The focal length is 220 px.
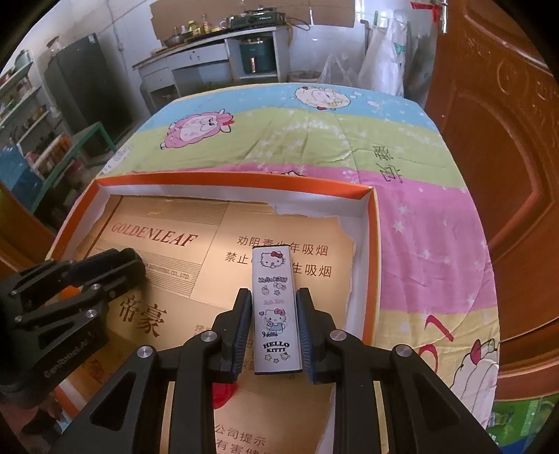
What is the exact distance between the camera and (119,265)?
0.14 m

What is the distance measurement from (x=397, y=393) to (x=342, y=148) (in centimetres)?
22.0

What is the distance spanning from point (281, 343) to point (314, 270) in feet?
0.17

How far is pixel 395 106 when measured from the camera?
26.8cm

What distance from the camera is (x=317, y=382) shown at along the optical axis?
0.07 meters

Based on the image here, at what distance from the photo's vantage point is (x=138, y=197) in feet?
0.65

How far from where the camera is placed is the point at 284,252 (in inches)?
5.28

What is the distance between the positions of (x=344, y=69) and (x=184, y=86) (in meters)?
1.29

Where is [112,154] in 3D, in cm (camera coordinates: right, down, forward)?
(-169.9, -88.1, 164.1)

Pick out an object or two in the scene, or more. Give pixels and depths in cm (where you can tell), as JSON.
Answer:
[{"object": "white Hello Kitty case", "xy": [276, 307], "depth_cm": 11.5}, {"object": "red cap", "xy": [223, 395], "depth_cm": 9.4}, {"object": "brown wooden door", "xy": [507, 174]}, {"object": "cartoon sheep cloth", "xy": [419, 223], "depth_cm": 15.2}, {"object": "orange box", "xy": [372, 244], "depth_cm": 11.7}]

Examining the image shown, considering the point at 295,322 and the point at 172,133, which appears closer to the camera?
the point at 295,322

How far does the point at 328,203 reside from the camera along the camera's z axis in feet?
0.49

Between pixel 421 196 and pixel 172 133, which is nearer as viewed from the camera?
pixel 421 196

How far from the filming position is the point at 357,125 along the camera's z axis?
23.4cm

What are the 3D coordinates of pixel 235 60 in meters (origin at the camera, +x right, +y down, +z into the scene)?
(-0.278, -1.245, 1.105)

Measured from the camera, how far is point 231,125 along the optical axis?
0.851 feet
